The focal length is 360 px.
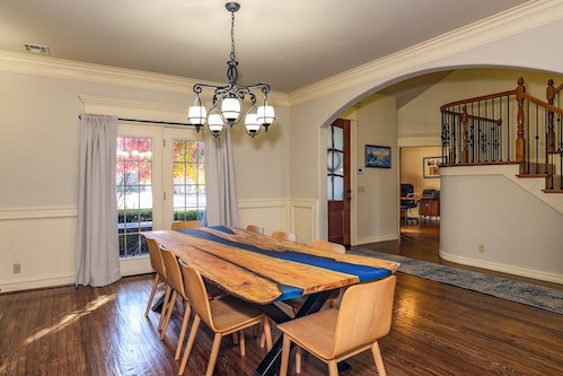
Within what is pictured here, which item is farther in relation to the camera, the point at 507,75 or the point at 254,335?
the point at 507,75

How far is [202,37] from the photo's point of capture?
360 centimetres

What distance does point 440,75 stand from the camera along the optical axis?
7.42 m

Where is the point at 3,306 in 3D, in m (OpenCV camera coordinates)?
(-2.85, 1.21, 3.44)

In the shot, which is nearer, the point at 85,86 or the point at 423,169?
the point at 85,86

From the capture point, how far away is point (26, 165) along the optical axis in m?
4.00

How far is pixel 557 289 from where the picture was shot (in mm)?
4101

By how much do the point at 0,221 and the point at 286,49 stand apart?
3.77 m

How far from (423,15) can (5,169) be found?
15.2 feet

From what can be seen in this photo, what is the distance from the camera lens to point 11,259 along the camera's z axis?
3911mm

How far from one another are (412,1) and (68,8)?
2862 millimetres

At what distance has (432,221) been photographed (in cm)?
1063

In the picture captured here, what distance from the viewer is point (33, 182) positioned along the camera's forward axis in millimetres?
4037

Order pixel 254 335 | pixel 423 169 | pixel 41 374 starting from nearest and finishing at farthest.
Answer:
pixel 41 374 → pixel 254 335 → pixel 423 169

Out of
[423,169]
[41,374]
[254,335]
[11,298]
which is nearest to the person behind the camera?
[41,374]

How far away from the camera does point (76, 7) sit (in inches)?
115

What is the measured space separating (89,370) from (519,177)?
201 inches

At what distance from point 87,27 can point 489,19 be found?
3685mm

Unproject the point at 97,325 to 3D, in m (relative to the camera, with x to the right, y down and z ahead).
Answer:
(-1.63, 1.22, 3.02)

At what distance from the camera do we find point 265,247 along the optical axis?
2.69m

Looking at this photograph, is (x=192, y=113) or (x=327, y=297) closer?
(x=327, y=297)

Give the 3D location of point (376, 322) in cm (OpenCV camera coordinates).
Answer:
(46, 67, 177)

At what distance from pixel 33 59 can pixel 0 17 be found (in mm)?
976
